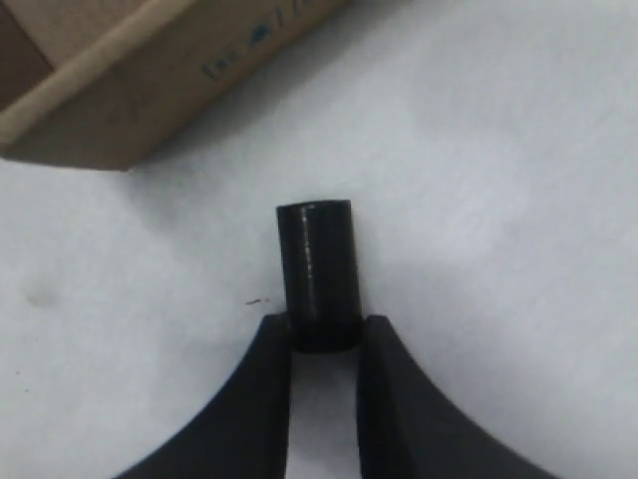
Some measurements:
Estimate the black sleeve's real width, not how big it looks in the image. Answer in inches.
0.7 inches wide.
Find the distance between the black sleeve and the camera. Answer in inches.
The camera is 4.3 inches from the black sleeve.
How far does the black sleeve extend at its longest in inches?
Somewhere around 1.4 inches.
